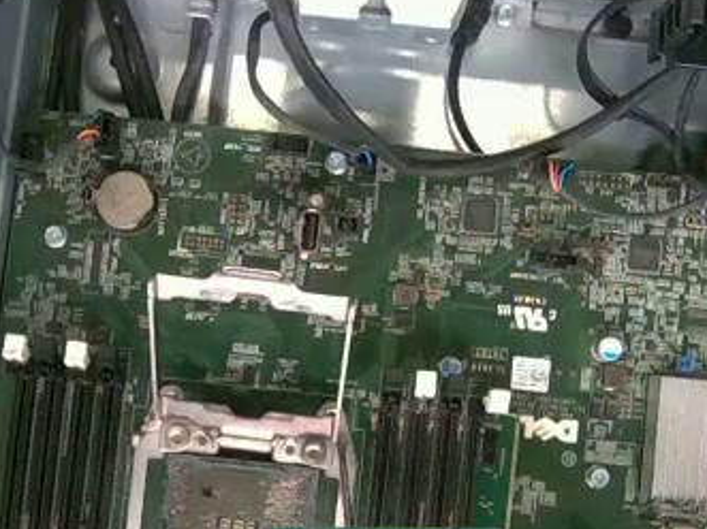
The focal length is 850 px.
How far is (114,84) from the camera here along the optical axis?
1.041ft

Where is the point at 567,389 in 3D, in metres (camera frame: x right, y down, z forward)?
(0.073, 0.043, 0.291)

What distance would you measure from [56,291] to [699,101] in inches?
9.30

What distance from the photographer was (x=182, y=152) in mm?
299

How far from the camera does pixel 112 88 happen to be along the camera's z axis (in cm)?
31.7

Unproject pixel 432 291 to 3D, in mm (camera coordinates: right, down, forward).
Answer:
(27, 10, 295)

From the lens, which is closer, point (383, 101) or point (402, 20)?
point (402, 20)

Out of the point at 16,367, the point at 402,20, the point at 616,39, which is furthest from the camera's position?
the point at 616,39

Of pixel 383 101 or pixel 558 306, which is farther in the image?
pixel 383 101

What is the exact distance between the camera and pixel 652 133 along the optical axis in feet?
1.032

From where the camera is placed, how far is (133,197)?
0.291 meters

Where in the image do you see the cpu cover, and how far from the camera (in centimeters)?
(225,291), 29.1 centimeters

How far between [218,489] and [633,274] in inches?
6.33

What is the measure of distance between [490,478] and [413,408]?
35 mm

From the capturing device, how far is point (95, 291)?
0.958 feet

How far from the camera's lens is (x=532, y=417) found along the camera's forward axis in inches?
11.42

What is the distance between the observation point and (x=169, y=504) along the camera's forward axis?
0.922 ft

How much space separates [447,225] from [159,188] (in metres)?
0.101
